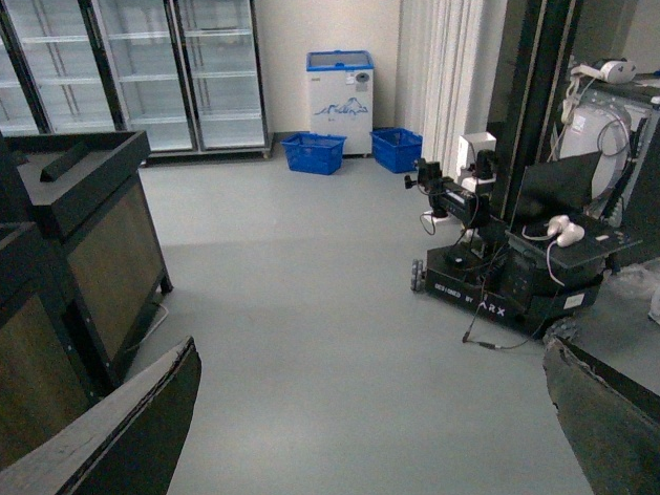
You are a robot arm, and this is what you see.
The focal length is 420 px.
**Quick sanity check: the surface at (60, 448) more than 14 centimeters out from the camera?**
no

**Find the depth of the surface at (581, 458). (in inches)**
3.4 inches

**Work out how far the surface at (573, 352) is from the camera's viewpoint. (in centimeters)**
9.0 centimeters

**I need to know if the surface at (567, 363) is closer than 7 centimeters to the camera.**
no

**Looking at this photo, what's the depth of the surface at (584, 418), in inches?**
3.4 inches

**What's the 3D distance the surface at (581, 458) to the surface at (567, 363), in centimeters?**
2.0 centimeters

